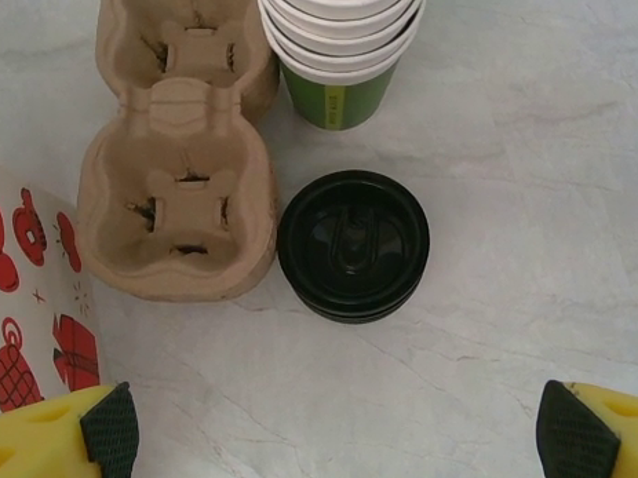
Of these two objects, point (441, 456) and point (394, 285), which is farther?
point (441, 456)

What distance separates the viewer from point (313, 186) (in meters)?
0.333

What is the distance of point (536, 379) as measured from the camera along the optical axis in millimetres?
355

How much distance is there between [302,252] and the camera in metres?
0.327

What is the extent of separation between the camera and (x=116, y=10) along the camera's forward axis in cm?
32.2

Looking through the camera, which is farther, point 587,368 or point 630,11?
point 630,11

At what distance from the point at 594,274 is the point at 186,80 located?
0.296m

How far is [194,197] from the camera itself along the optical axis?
1.104ft

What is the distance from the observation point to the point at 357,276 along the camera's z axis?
0.330 metres

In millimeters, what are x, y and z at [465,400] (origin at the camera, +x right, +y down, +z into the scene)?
(94, 104, 353)

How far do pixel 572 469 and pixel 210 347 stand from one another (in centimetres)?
30.3

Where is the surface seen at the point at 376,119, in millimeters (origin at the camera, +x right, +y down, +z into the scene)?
(43, -89, 396)

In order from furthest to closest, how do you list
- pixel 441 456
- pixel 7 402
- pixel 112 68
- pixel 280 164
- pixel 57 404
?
1. pixel 280 164
2. pixel 441 456
3. pixel 112 68
4. pixel 7 402
5. pixel 57 404

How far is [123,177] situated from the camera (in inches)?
12.28

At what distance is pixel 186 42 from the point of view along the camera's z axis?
14.16 inches

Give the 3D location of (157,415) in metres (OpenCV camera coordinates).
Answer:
(-0.103, 0.113, 0.355)

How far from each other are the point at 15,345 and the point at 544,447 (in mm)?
241

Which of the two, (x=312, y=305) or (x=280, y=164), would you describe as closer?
(x=312, y=305)

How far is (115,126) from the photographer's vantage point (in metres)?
0.305

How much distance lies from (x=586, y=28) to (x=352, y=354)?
1.016 ft

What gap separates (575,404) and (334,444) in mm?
290

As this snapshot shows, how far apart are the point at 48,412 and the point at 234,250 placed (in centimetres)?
23.4

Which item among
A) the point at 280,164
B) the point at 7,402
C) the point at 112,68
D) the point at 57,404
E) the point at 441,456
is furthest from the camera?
the point at 280,164
